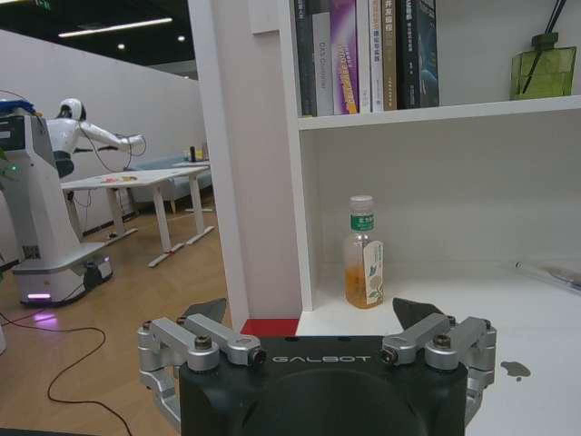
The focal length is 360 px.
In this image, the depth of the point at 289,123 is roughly 55.9 cm.
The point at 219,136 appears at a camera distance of 82.8 cm.
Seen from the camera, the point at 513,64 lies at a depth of 67.8 cm.
